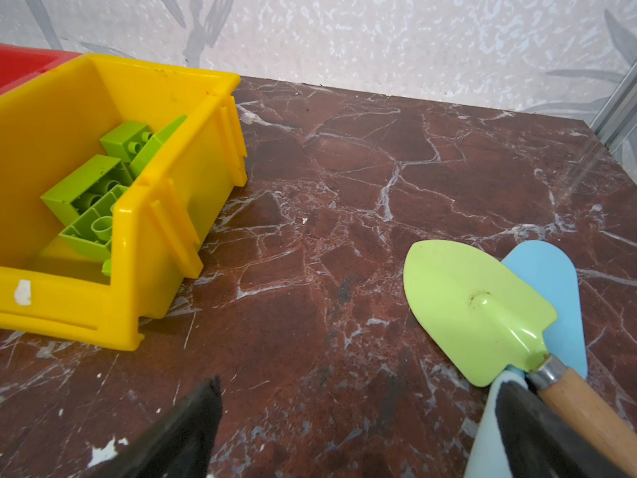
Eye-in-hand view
**Question:** The green lego @ (78,192) — how far ahead of the fingertips along the approach axis?
1: 0.12 m
2: 0.06 m
**Answer:** 1: 0.12 m

**Question:** Is it a move to the right to line the TCP up with the green lego @ (78,192)?
1: No
2: Yes
**Answer:** 1: No

